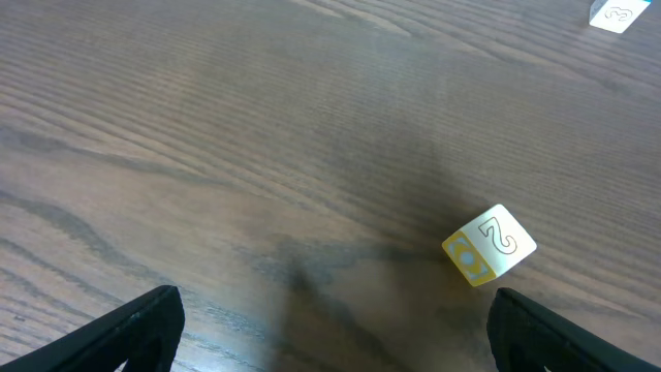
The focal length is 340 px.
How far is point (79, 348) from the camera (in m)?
0.06
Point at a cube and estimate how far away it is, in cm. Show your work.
Location: (492, 243)
Endpoints: (459, 268), (518, 223)
Size in pixels = √((518 − 459)² + (268 − 223)²) = 74 px
Physical size ≈ 4.0 cm
Distance from the camera = focal length × physical size ÷ size in pixels = 340 × 4.0 ÷ 74 = 18.4 cm
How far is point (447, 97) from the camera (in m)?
0.26
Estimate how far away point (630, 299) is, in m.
0.19
